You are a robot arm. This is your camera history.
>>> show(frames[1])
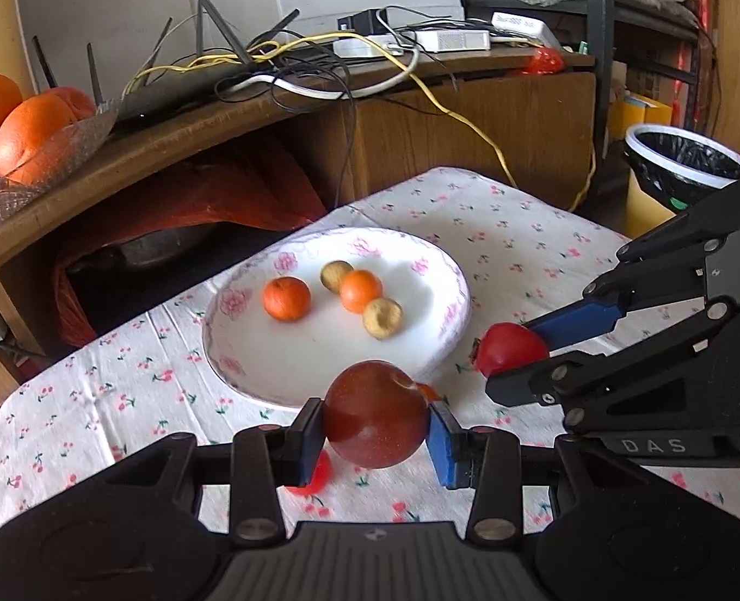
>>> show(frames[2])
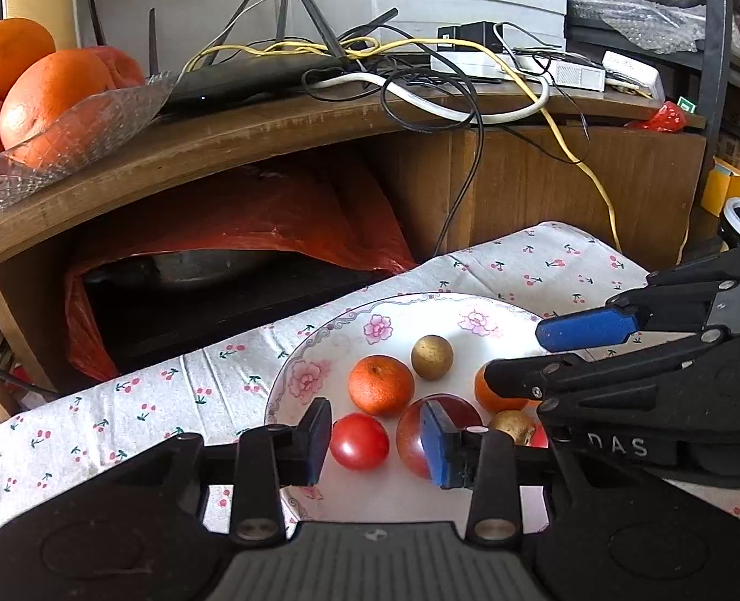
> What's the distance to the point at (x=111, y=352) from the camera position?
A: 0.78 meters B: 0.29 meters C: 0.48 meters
B
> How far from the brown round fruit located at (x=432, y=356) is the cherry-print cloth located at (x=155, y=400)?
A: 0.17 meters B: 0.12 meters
A
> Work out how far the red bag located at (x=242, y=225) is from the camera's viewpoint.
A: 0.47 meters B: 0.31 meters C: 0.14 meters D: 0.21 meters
B
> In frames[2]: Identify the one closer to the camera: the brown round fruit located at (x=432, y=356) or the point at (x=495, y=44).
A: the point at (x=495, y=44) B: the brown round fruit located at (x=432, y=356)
B
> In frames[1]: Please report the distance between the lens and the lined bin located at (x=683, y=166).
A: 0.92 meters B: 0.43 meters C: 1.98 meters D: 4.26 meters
B
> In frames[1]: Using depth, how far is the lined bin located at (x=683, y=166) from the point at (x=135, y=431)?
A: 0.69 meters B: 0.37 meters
A
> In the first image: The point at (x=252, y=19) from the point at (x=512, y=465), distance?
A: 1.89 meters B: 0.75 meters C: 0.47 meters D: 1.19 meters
B
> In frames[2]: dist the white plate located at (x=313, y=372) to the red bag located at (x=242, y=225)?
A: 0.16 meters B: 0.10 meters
A
